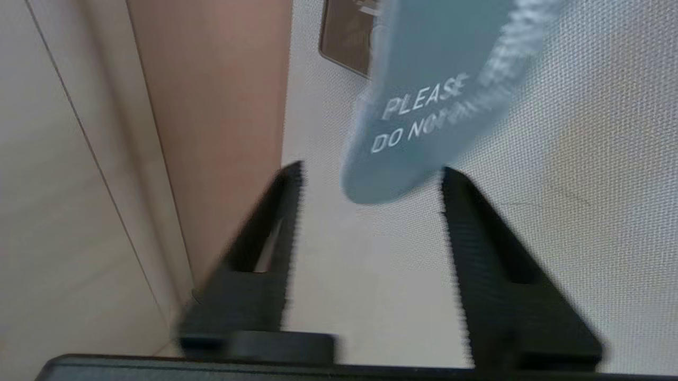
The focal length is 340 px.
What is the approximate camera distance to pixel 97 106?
43.8 cm

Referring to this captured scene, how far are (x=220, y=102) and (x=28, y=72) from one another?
0.619ft

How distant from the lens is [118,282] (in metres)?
0.60

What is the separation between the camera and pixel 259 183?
17.19 inches

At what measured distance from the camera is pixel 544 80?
0.14 metres

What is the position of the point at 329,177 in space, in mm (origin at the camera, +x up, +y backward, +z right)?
(11, -256, -8)

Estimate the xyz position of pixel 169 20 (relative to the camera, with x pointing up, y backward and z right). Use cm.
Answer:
(19.3, -38.2, -19.4)

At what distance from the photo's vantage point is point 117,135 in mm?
486

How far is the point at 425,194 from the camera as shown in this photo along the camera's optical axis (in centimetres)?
21.5

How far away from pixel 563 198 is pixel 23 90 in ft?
1.60

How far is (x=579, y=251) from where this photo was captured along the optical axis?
16.7 centimetres

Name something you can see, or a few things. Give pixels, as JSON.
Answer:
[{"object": "sign", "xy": [439, 79]}]

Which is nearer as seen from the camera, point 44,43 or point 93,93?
point 44,43

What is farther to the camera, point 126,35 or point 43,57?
point 126,35

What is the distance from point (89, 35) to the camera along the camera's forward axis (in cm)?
40.0

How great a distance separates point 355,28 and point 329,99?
0.06m

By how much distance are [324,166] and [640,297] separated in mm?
193

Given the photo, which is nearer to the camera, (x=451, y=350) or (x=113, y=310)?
(x=451, y=350)
